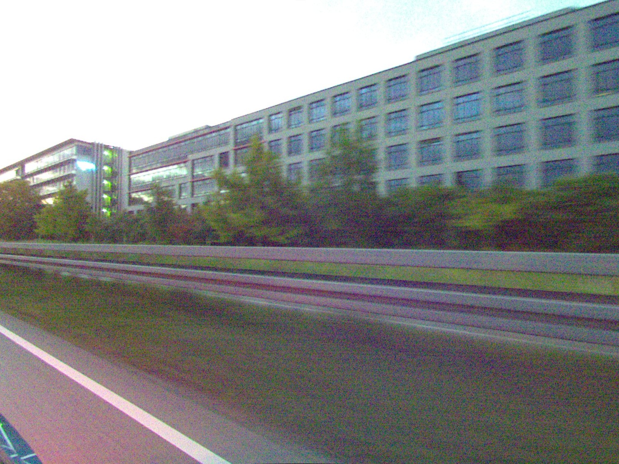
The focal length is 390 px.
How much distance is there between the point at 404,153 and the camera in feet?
128

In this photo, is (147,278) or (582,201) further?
(582,201)

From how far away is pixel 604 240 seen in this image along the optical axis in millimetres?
21473

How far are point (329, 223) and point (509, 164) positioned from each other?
17.1 m

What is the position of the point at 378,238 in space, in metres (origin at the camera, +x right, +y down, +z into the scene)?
(5.31, 0.47, 29.71)

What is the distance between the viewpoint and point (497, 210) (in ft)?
80.5

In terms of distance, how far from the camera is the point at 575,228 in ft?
73.6

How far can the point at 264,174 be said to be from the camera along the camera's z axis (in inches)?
1313

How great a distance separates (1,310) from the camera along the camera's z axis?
320 inches

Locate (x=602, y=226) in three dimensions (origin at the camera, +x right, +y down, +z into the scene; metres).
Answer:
(16.29, -0.28, 21.76)

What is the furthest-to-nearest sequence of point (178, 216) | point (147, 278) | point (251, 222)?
point (178, 216) > point (251, 222) > point (147, 278)

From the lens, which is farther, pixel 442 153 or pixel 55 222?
pixel 55 222

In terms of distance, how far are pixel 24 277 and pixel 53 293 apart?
3.76 metres

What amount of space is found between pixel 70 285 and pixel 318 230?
911 inches

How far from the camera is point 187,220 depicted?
4699cm

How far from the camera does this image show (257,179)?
3347cm

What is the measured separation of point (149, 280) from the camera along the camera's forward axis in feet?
24.4

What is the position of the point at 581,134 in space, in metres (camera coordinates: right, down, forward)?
(20.74, -7.25, 29.76)

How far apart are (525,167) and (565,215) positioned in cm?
1113

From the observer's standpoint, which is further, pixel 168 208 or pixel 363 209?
pixel 168 208

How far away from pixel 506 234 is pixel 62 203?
60.6 meters

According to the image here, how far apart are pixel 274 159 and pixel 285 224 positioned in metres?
5.87

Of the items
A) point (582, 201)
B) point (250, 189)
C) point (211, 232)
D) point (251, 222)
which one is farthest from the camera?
point (211, 232)
